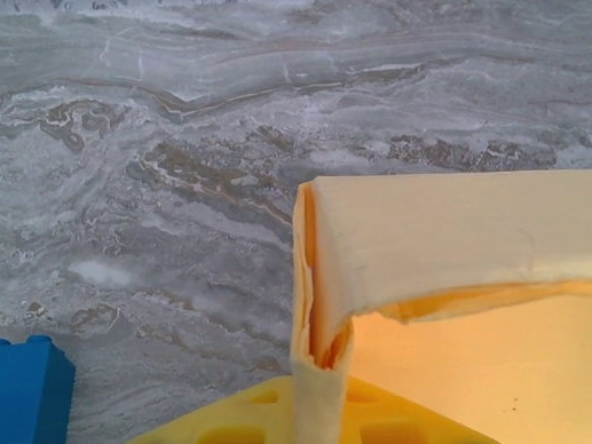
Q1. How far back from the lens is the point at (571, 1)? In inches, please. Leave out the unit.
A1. 17.9

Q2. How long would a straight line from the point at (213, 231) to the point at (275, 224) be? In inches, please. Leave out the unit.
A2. 1.4

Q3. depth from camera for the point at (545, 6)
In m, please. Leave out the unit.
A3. 0.444

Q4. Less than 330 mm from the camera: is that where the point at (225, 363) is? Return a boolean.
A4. True

